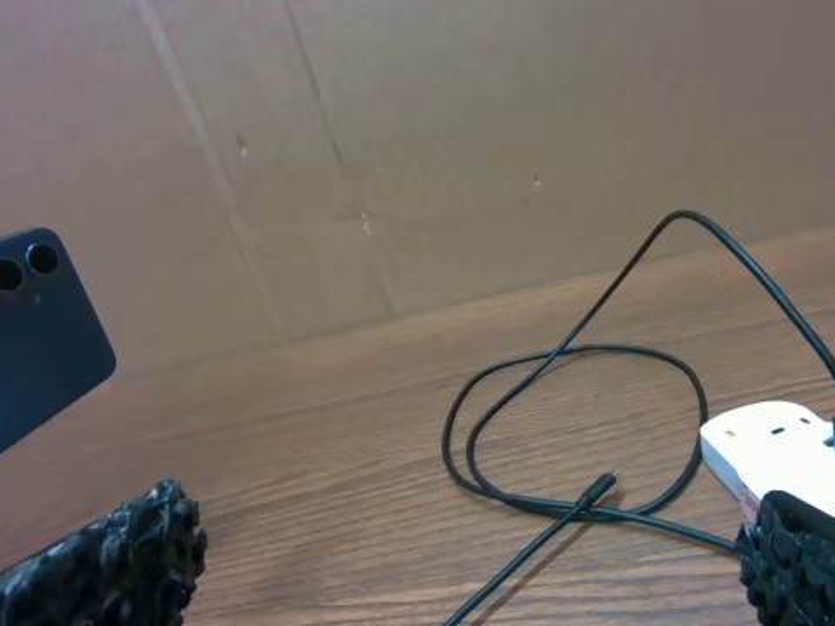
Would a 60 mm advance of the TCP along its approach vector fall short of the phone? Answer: Yes.
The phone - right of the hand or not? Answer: No.
